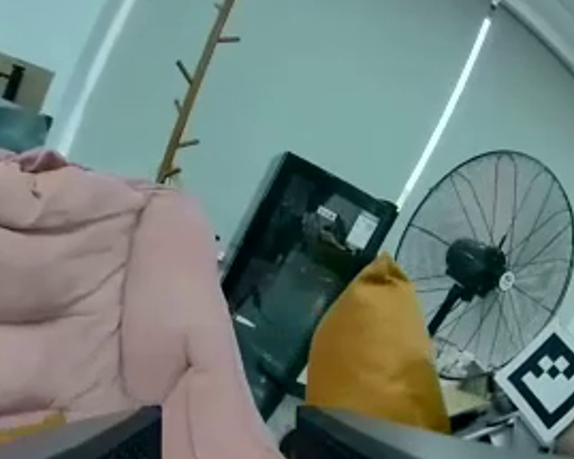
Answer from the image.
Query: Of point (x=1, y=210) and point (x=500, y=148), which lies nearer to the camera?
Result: point (x=1, y=210)
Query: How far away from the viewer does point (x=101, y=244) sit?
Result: 1.4 ft
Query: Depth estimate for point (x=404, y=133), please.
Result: 5.5 ft
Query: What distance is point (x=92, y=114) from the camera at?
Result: 4.7 ft
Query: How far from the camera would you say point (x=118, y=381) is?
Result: 1.4 ft
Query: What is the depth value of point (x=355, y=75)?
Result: 5.1 ft
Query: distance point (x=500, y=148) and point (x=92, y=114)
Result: 7.4 ft
